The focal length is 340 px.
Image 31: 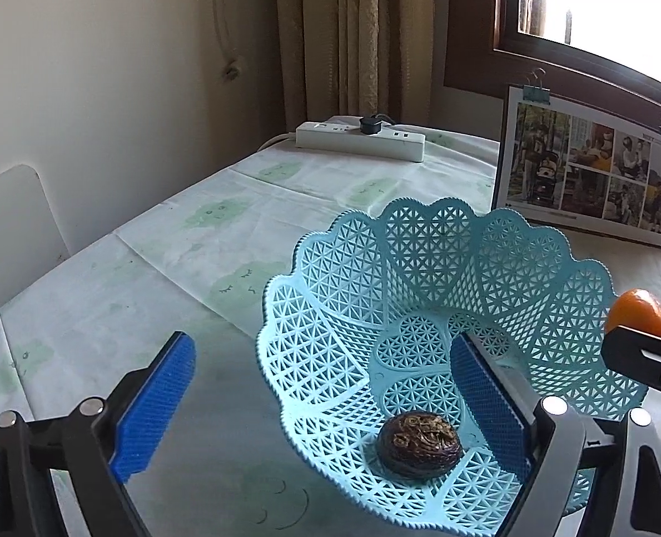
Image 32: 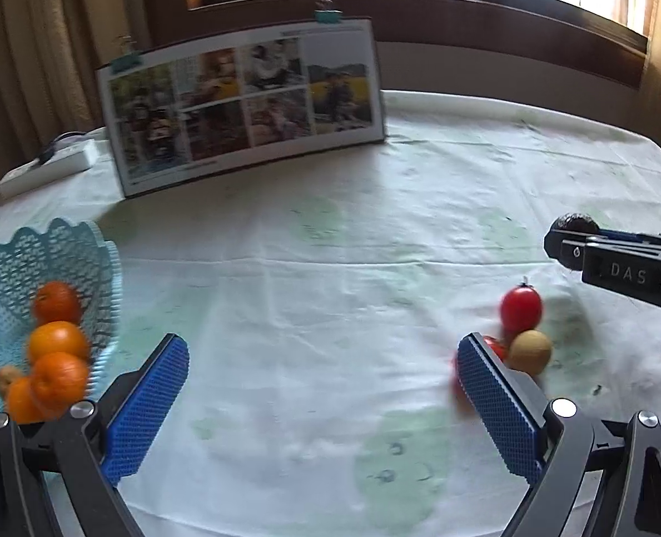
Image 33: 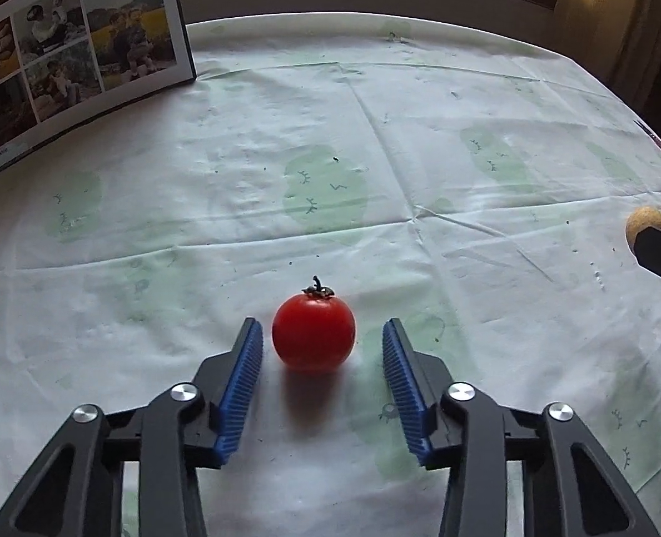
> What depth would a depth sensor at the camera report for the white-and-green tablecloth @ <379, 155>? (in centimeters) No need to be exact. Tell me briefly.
I'd estimate 19 centimeters.
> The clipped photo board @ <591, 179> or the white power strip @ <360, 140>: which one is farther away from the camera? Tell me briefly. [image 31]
My answer is the white power strip.
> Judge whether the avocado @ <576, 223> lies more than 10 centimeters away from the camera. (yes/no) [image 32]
yes
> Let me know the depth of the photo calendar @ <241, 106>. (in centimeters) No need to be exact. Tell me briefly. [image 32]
30 centimeters from the camera.
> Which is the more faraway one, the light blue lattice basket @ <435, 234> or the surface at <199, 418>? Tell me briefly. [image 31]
The light blue lattice basket @ <435, 234> sits farther back.
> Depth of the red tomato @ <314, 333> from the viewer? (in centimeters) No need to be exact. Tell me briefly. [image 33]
Roughly 11 centimeters from the viewpoint.
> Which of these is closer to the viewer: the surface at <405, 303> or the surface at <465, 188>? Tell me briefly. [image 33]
That would be the surface at <405, 303>.
